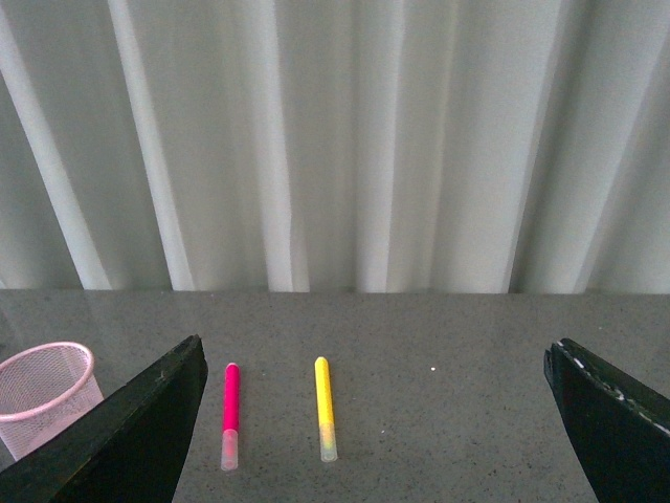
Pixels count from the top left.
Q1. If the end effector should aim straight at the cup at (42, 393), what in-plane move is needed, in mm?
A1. left by 286 and down by 239

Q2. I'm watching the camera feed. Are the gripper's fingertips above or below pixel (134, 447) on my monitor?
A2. above

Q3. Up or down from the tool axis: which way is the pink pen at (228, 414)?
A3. down

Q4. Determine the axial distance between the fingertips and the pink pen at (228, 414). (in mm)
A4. 214

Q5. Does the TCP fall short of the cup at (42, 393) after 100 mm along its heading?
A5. yep

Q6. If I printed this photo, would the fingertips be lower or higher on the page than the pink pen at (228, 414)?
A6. higher

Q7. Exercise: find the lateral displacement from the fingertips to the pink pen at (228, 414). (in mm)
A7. left by 119

